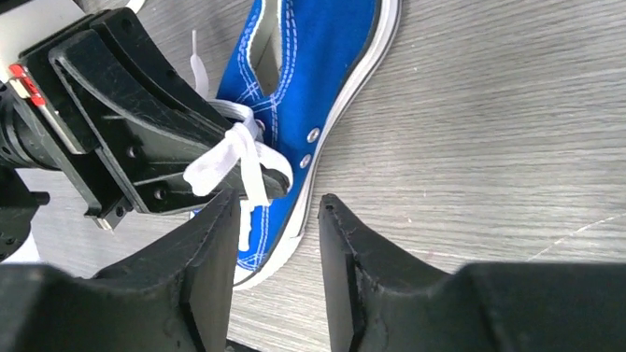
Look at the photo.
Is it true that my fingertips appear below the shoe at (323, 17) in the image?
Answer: yes
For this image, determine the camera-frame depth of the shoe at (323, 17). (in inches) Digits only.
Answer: 6.5
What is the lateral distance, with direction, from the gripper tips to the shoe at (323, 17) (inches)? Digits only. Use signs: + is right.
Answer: 0.7
